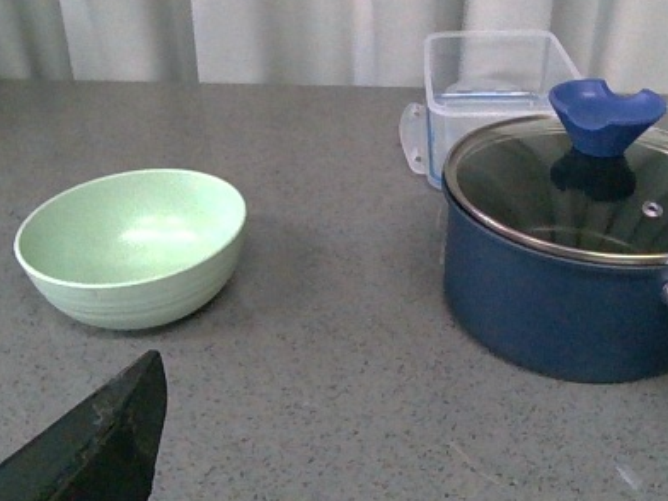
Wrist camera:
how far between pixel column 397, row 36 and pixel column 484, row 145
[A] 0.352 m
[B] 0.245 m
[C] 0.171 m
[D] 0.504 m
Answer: A
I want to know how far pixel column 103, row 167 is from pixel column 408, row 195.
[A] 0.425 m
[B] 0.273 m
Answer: B
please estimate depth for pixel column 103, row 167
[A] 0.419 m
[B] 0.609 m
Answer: B
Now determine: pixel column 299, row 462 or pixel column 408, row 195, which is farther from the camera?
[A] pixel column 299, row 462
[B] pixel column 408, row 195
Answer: B
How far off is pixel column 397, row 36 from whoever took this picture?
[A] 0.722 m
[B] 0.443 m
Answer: A
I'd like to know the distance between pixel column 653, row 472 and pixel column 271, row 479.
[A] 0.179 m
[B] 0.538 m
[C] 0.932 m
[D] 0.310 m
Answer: A
